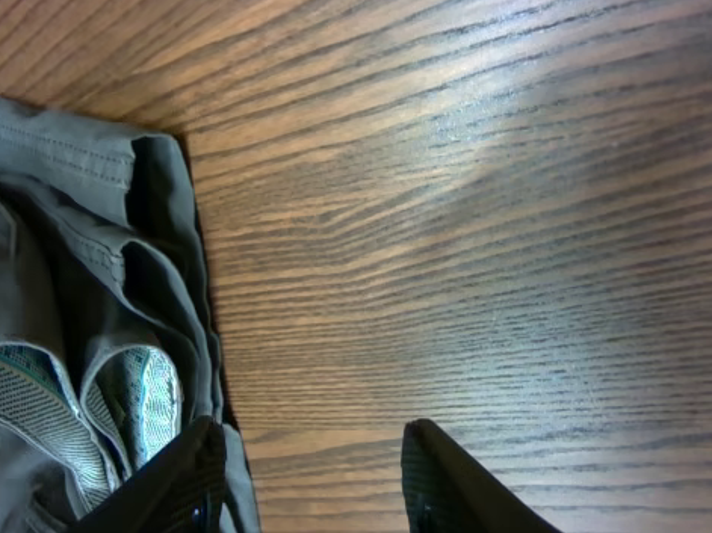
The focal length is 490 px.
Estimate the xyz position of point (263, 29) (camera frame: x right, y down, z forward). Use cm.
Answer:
(-3.1, -7.8, 15.8)

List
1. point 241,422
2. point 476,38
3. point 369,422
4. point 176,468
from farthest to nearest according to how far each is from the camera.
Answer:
point 241,422, point 369,422, point 476,38, point 176,468

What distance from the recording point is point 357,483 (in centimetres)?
21.5

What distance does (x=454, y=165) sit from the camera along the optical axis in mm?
153

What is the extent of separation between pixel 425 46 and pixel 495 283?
7.6 centimetres

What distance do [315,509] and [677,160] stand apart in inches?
7.89

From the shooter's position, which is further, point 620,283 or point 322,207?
point 322,207

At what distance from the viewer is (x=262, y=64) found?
16.3 cm

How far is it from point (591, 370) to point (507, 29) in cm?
10.5

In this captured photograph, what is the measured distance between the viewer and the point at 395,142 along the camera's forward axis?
0.514 feet

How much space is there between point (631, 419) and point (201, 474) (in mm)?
139

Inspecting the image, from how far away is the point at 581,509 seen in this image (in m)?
0.180

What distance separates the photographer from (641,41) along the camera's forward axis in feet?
0.416

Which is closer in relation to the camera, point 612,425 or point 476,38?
point 476,38

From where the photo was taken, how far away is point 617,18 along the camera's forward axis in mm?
127

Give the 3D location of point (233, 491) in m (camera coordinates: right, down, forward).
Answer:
(-0.063, 0.115, 0.245)

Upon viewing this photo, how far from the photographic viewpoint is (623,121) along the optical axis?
0.134 metres

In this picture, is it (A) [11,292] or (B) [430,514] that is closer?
(B) [430,514]

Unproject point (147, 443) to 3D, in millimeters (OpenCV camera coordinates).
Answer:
(-94, 79, 211)

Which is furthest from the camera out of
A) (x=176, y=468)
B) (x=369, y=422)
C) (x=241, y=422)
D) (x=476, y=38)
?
(x=241, y=422)

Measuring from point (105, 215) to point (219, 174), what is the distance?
0.053 m

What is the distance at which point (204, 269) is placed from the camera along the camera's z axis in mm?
201
